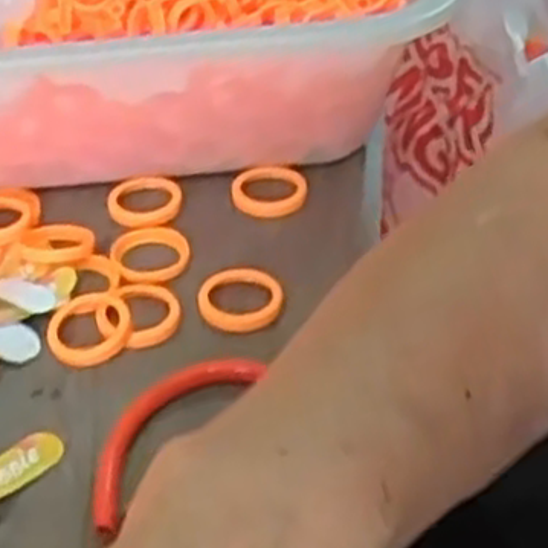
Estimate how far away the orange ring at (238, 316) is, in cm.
44.9
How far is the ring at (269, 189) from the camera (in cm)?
50.6
